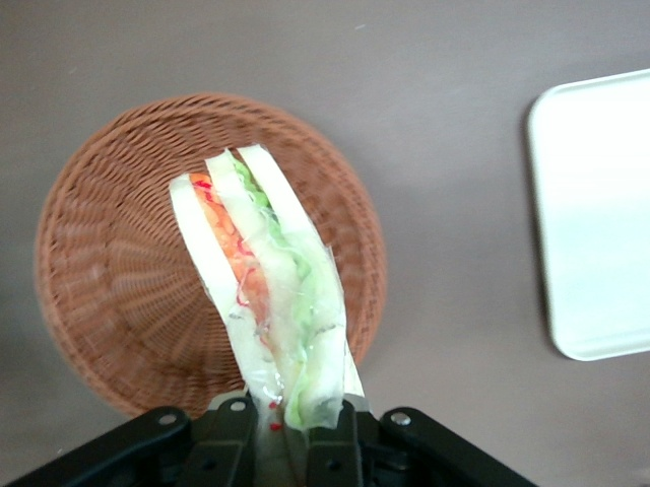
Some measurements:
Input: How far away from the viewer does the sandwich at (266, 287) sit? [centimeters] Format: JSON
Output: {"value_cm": 14}
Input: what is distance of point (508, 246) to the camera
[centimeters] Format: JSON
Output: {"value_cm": 38}
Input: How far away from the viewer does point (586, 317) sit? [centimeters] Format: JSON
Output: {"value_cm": 39}
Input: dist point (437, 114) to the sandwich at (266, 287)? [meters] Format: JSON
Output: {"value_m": 0.29}
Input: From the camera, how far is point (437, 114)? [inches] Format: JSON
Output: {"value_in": 14}
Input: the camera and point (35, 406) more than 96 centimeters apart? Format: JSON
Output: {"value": false}
